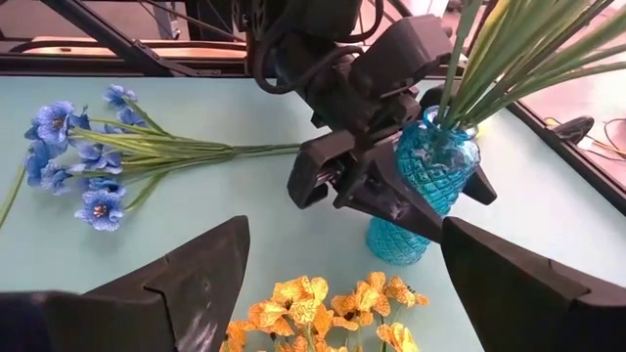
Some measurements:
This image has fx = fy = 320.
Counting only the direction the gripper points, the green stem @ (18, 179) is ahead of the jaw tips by 17.7 centimeters.
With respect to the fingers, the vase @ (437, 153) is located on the right.
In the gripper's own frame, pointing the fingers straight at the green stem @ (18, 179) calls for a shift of 29.2 centimeters to the left and 4.9 centimeters down.
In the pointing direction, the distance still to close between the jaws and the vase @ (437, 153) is 8.5 centimeters.
